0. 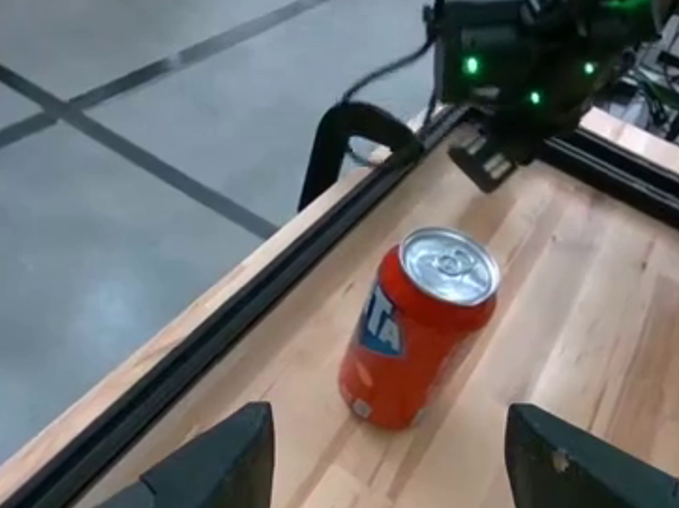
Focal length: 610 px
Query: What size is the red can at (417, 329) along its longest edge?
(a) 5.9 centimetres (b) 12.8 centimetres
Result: b
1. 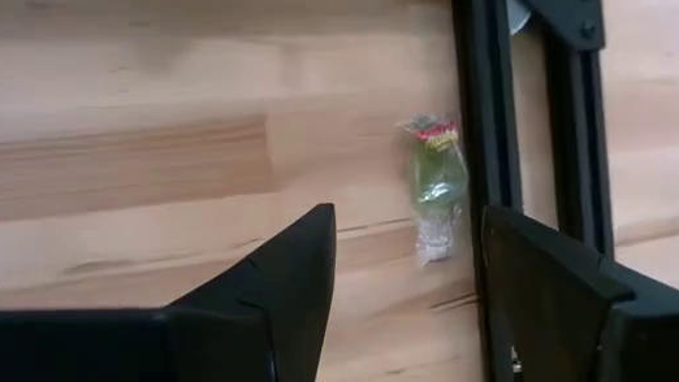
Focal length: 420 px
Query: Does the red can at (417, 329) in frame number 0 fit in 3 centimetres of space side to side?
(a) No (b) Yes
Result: a
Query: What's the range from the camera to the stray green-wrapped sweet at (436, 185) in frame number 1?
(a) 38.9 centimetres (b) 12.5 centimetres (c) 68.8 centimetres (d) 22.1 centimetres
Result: d
